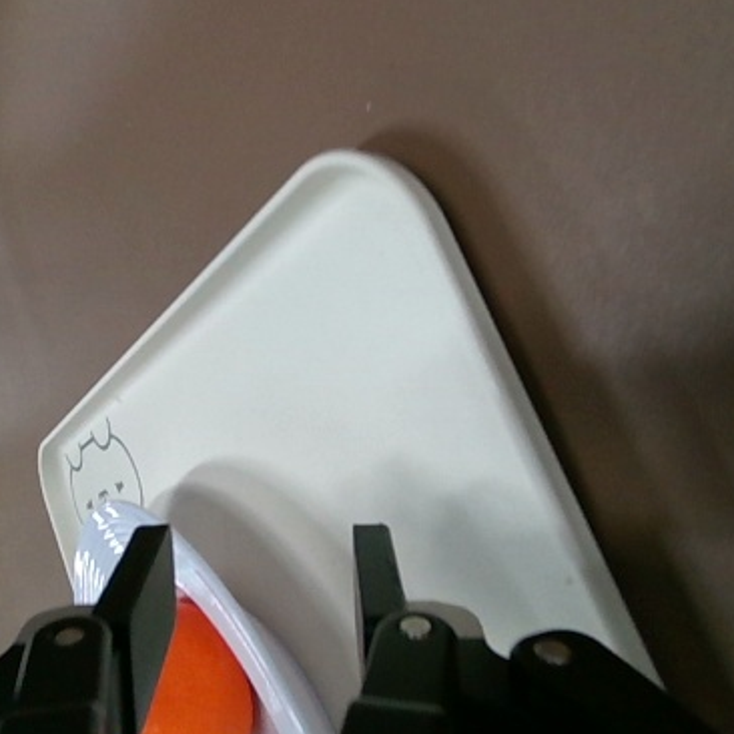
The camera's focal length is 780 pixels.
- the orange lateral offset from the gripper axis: 1 in left
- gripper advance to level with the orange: 4 in
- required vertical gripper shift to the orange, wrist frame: 4 in down
